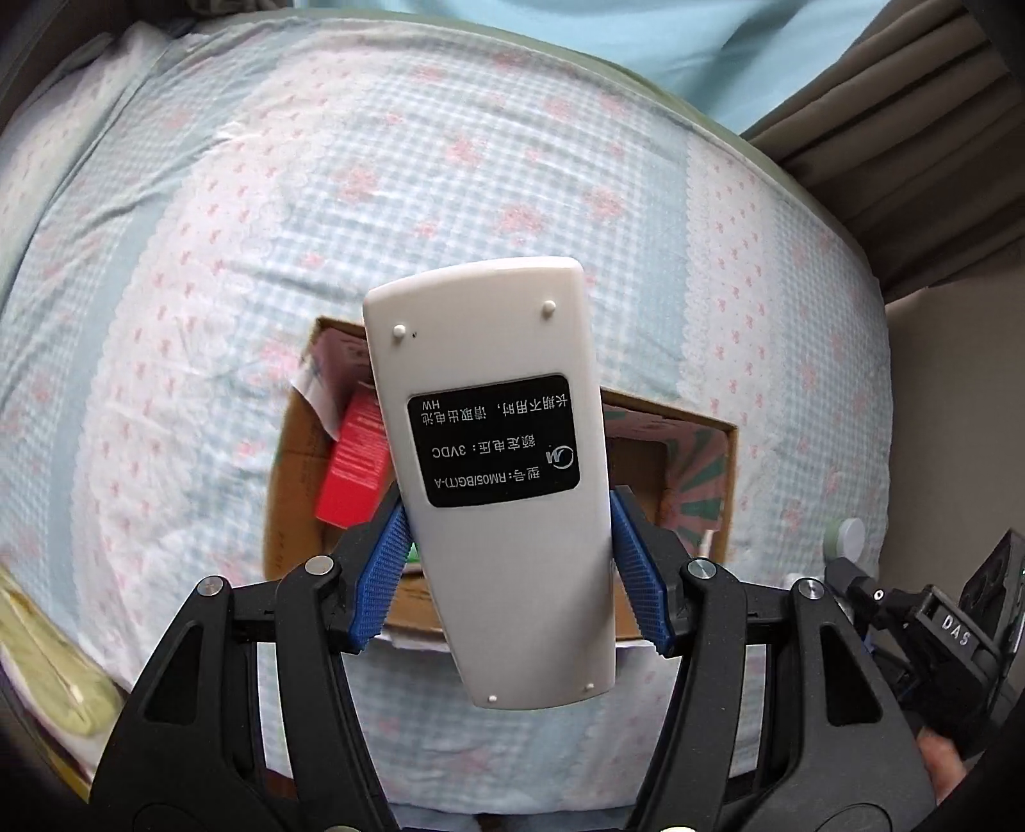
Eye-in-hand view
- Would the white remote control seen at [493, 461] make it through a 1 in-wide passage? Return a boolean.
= False
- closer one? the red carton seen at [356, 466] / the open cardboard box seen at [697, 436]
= red carton
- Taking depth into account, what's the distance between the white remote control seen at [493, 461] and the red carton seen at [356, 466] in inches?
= 7.4
